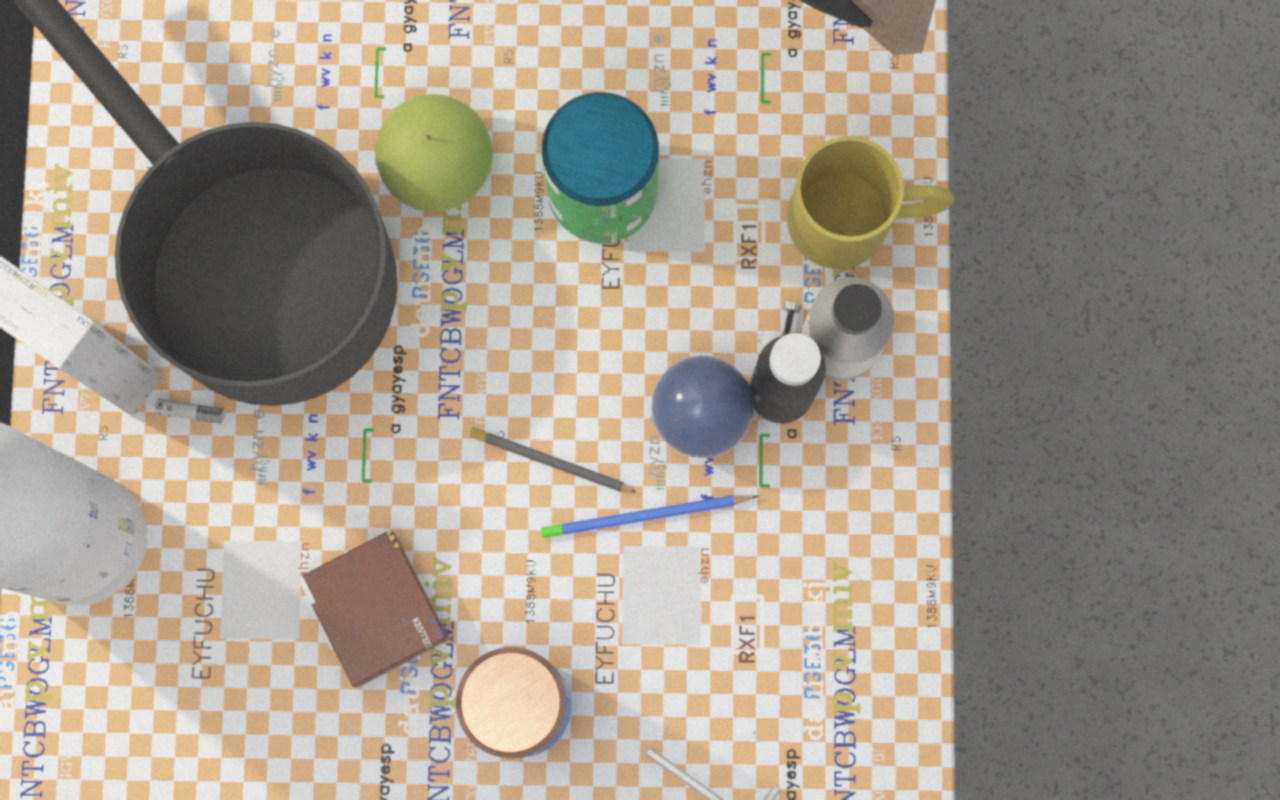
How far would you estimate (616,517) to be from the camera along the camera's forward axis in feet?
4.68

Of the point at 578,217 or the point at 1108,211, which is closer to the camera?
the point at 578,217

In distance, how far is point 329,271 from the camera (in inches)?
57.34

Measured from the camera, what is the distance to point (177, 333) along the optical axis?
1449 mm

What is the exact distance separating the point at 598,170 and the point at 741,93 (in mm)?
168

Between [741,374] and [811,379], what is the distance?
0.08m

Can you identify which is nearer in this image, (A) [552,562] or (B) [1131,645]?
(A) [552,562]

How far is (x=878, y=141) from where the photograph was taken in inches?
58.11

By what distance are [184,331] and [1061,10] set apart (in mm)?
1172

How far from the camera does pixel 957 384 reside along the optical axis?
2.22m

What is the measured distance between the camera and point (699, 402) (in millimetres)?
1380

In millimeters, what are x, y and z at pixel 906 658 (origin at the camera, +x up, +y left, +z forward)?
(-169, -174, 1421)

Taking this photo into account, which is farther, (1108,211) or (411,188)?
(1108,211)

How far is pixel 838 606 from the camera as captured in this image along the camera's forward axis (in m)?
1.43

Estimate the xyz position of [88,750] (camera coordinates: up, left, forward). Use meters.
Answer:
(-0.227, 0.357, 1.410)

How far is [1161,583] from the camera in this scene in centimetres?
218.5

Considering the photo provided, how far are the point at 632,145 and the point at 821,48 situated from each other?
0.645 ft
